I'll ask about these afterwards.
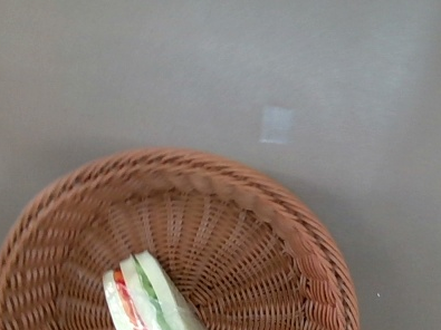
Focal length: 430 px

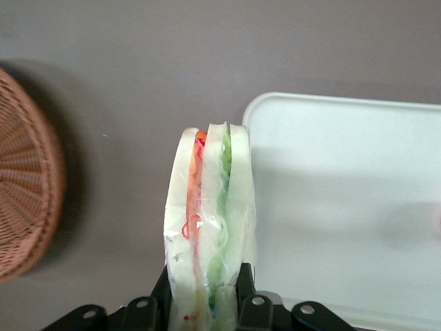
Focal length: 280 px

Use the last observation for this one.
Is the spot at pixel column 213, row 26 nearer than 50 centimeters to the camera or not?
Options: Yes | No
Yes
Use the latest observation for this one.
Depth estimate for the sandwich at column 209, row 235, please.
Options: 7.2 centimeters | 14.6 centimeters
14.6 centimeters
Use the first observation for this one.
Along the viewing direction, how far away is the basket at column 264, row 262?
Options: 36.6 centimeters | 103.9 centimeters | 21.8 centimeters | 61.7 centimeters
36.6 centimeters
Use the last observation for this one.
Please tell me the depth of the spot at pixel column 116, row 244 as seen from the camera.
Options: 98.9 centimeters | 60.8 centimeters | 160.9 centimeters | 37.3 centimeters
37.3 centimeters
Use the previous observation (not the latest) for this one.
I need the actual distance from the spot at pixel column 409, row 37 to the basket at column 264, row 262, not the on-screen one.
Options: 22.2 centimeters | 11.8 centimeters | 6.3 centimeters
22.2 centimeters
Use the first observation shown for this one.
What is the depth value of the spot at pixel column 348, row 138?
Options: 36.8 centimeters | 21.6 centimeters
36.8 centimeters
